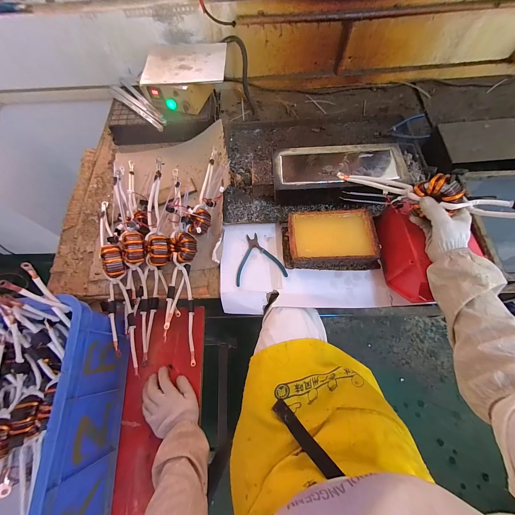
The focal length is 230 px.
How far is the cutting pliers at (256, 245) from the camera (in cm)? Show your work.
Edges: (246, 234), (286, 277)
Real size across the view ≈ 15.3 cm
Apparent size = sqrt((286 - 246)^2 + (277 - 234)^2) = 59 px
Depth = focal length * real size / apparent size = 230 * 15.3 / 59 = 59.6 cm
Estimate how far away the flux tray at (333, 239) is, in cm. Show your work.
Edges: (287, 244), (378, 240)
Real size across the view ≈ 22.7 cm
Apparent size = sqrt((378 - 287)^2 + (244 - 240)^2) = 91 px
Depth = focal length * real size / apparent size = 230 * 22.7 / 91 = 57.4 cm
